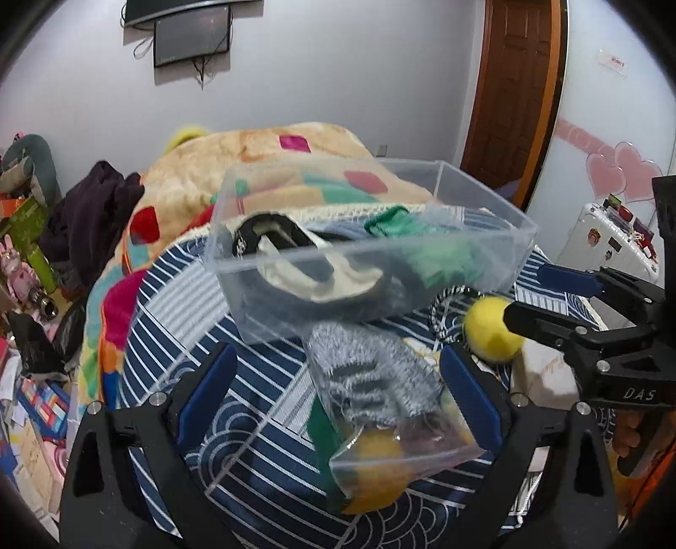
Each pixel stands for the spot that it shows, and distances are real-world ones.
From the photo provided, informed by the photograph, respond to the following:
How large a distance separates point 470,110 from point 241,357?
7.908 ft

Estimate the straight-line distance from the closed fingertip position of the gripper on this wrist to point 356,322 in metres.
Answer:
0.05

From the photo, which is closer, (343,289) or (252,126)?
(343,289)

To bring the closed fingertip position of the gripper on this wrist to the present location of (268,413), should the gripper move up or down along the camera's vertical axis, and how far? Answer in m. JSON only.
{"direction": "down", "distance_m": 0.047}

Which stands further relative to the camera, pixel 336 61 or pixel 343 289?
pixel 336 61

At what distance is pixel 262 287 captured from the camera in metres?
0.13

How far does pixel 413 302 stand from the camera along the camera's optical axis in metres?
0.19

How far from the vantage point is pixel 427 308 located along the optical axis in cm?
20.0

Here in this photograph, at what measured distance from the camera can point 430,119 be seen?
168.8 cm

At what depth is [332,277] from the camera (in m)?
0.14

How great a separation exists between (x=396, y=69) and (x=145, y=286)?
6.055 feet

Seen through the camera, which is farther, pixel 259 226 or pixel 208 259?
pixel 259 226

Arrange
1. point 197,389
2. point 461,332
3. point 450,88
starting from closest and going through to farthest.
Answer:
point 197,389 < point 461,332 < point 450,88

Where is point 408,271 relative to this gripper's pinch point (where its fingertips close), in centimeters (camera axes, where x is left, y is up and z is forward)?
(-4.4, 3.5, 2.7)

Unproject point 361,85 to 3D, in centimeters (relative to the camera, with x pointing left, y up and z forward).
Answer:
(-14.2, 117.0, 131.7)

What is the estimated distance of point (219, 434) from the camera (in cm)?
11.7

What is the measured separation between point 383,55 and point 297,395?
6.005ft

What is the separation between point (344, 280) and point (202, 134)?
1.43m

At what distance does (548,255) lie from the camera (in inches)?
39.90

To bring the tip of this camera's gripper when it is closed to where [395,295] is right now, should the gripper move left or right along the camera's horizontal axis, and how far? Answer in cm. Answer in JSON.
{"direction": "right", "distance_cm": 3.9}

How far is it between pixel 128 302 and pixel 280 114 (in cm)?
133.0

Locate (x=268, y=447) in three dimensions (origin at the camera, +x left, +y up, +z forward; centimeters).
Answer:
(3.8, -9.7, 11.6)

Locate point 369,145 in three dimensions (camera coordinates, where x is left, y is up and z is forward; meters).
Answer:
(-0.213, 0.885, 1.652)

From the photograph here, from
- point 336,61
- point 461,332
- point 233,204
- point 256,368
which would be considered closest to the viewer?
point 256,368

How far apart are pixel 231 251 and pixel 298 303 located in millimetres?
62

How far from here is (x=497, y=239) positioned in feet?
0.53

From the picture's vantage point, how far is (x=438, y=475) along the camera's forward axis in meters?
0.11
